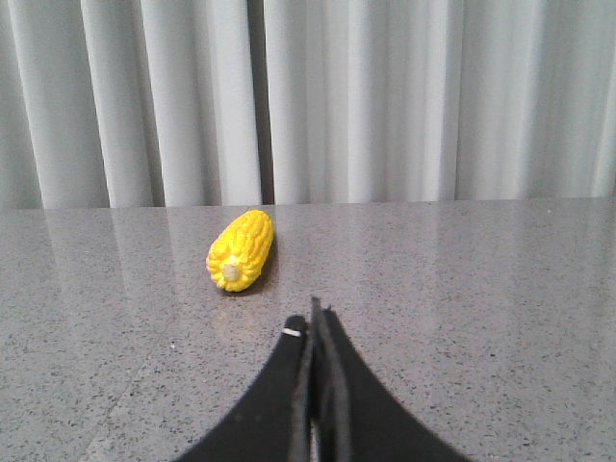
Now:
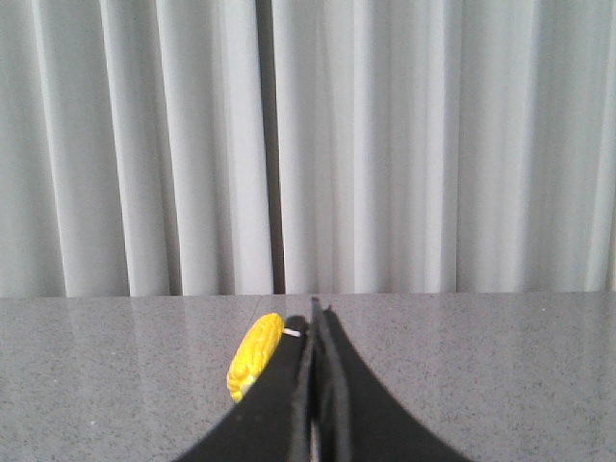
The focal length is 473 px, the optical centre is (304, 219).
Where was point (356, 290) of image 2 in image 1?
[350, 198]
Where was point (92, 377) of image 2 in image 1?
[62, 271]
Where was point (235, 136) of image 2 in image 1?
[216, 26]
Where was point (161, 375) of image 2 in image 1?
[137, 268]
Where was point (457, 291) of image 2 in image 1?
[456, 198]
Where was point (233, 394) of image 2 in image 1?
[214, 276]
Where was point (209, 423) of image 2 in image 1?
[187, 305]
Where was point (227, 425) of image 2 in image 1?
on the gripper
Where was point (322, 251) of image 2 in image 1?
[314, 158]
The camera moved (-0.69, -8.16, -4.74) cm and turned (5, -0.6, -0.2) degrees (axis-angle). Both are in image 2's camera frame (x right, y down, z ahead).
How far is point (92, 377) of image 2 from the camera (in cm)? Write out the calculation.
Match in image 1: (62, 271)
Lens distortion: small
With the camera's turn undone = (62, 271) rotated by (-5, 0.6, 0.2) degrees = (65, 312)
Parallax in y = 312 - 377 = -65 px
Pixels from centre = 312 - 219 = 93 px
Depth = (focal length * move down - pixels from centre * move ahead) / parallax = (473 * (-8.16) - 93 * (-4.74)) / (-65) = (-3859.68 - (-440.82)) / (-65) = -3418.86 / (-65) = 52.6 cm
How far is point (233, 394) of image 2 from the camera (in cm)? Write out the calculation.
Match in image 1: (214, 276)
Lens distortion: small
With the camera's turn undone = (214, 276) rotated by (-5, 0.6, 0.2) degrees = (218, 318)
Parallax in y = 318 - 394 = -76 px
Pixels from centre = 318 - 219 = 99 px
Depth = (focal length * move down - pixels from centre * move ahead) / parallax = (473 * (-8.16) - 99 * (-4.74)) / (-76) = (-3859.68 - (-469.26)) / (-76) = -3390.42 / (-76) = 44.6 cm
